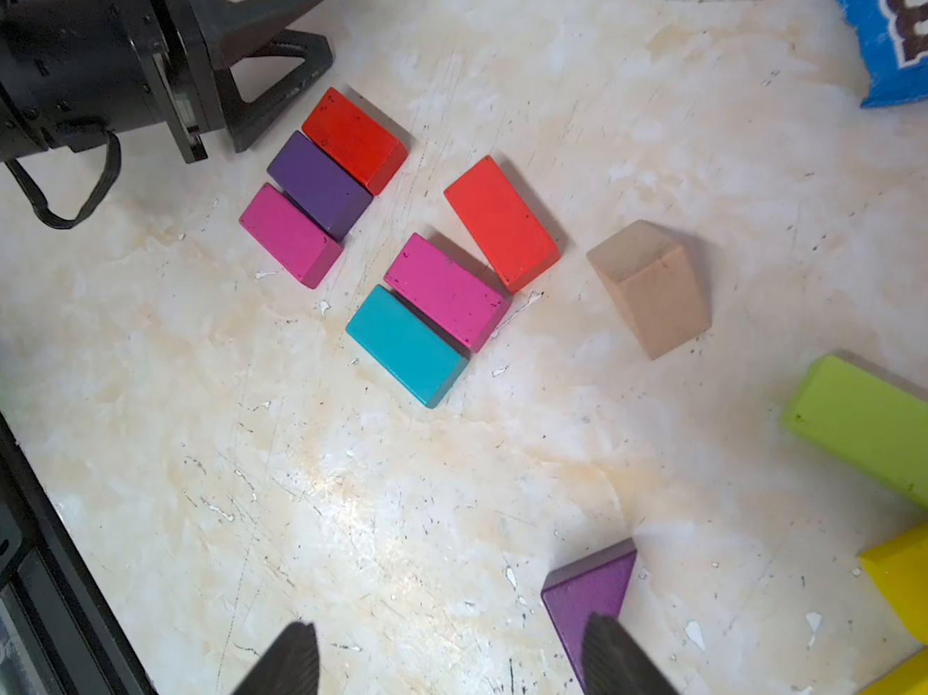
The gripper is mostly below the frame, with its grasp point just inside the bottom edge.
Query: Okay so which is closer to the fingers, the teal block at x=419, y=358 or the purple block at x=319, y=186?
Result: the teal block
Query: is the tan block at x=646, y=269 left of the jaws
Return a boolean.
Result: false
Query: Determine the vertical component, in the gripper camera image, of the tan block at x=646, y=269's offset from the gripper's pointing line. Round it.
Result: 4 cm up
Query: How far does the hand need to go straight ahead to be even with the tan block at x=646, y=269? Round it.
Result: ~13 cm
